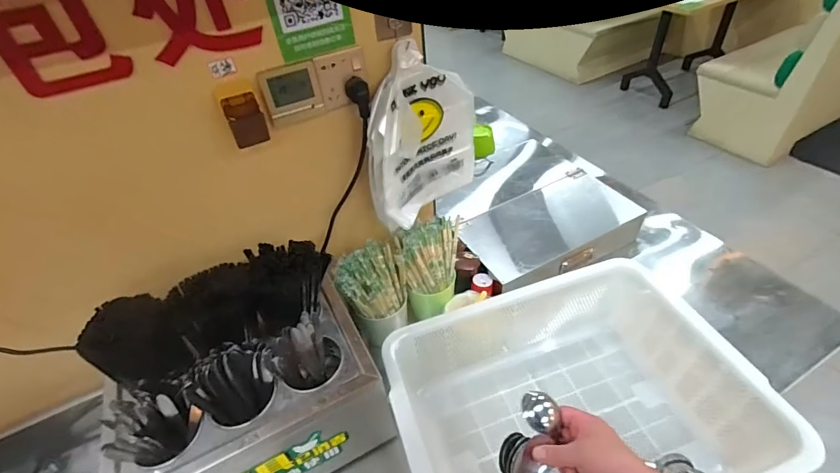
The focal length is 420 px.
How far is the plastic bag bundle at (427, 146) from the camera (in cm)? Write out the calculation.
Endpoints: (411, 37), (406, 229)
True size ≈ 36.6 cm
Size in the image = √((411 - 406)² + (229 - 37)²) = 192 px
Depth = focal length · true size / size in the image = 420 · 36.6 / 192 = 80.1 cm
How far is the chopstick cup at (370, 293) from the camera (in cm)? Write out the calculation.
Endpoints: (372, 240), (372, 347)
True size ≈ 22.7 cm
Size in the image = 347 - 240 = 107 px
Depth = focal length · true size / size in the image = 420 · 22.7 / 107 = 89.1 cm
